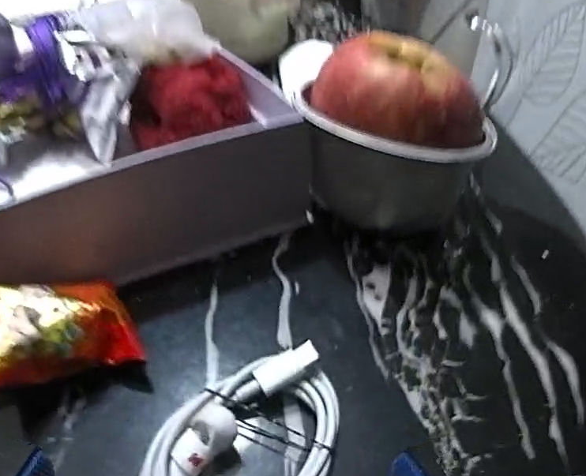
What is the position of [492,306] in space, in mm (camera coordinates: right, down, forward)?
(89, 27, 203)

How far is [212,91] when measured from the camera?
0.792 feet

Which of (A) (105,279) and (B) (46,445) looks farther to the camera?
(A) (105,279)

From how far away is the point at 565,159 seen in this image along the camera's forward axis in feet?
1.277

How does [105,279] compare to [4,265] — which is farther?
[105,279]

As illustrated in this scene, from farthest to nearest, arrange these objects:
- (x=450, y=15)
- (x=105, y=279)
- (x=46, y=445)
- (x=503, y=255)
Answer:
(x=450, y=15) → (x=503, y=255) → (x=105, y=279) → (x=46, y=445)

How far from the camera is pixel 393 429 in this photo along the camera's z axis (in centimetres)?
15.7

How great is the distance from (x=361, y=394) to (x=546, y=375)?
0.081m

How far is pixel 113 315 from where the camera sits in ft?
0.536

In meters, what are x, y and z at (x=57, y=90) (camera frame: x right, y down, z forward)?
(-0.138, -0.095, 0.263)

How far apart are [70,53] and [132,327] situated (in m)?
0.191

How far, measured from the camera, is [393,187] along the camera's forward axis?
201 mm

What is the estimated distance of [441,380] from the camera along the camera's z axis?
0.566ft

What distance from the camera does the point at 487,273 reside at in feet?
0.717

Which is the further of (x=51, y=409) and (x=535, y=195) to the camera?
(x=535, y=195)

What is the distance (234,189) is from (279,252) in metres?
0.037

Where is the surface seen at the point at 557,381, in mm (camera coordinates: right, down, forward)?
(110, 53, 173)

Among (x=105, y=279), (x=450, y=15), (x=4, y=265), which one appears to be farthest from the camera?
(x=450, y=15)

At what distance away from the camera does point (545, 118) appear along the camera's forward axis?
41.5cm

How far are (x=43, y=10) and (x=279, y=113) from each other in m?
0.254

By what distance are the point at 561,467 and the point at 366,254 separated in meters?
0.126

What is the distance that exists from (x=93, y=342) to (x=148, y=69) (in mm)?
163

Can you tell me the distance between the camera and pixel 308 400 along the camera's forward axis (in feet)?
0.519
